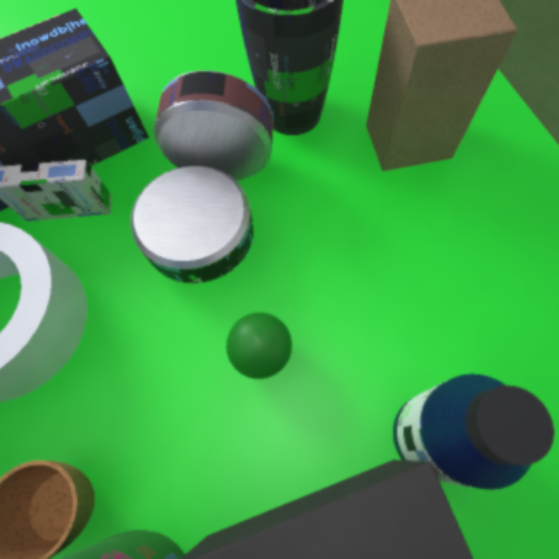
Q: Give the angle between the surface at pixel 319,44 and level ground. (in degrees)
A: 87
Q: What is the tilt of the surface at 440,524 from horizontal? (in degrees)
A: 0
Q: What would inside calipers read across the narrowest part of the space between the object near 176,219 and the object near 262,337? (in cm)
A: 4.2
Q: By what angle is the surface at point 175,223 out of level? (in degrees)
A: 0
